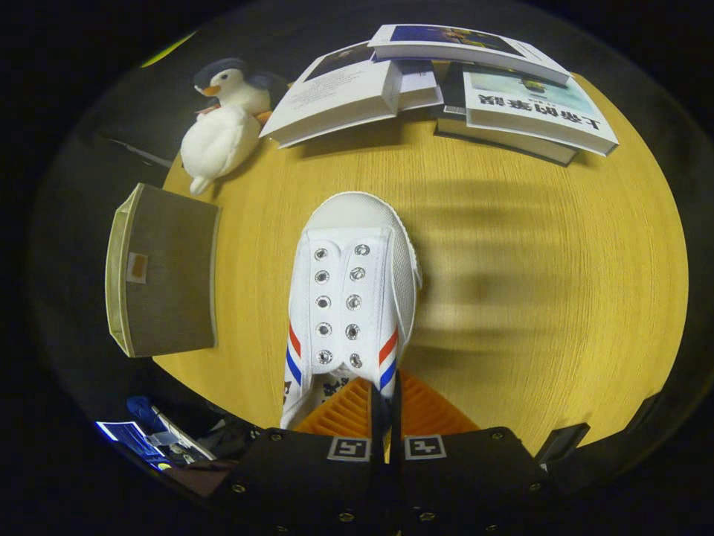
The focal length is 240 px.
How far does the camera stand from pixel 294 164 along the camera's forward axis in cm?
32.9

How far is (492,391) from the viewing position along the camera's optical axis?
0.192m

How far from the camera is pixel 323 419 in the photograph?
85 millimetres

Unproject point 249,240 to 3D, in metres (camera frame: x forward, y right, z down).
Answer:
(0.340, -0.162, -0.048)

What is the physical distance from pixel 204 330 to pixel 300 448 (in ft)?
1.193

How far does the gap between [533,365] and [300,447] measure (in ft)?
0.775

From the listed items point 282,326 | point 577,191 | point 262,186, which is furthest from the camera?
point 262,186

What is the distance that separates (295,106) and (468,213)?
249 millimetres

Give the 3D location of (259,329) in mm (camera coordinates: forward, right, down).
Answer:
(312, -139, 95)

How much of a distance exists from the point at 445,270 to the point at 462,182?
11.4cm

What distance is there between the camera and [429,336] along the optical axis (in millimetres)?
227

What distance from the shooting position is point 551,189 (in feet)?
0.634

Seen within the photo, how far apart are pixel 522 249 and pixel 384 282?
6.59 inches

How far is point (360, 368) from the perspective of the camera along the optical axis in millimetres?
123

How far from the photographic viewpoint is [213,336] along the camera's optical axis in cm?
34.8

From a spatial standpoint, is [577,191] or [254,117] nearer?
[577,191]

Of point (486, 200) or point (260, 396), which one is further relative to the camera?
point (260, 396)

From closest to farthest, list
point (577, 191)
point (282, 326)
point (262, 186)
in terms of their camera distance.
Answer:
1. point (577, 191)
2. point (282, 326)
3. point (262, 186)

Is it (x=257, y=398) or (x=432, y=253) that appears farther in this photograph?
(x=257, y=398)

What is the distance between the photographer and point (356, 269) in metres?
0.139

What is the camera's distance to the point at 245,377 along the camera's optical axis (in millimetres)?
318

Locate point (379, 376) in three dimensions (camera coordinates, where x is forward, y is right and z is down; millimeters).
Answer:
(118, 11, 66)

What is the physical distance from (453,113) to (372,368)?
0.930 ft
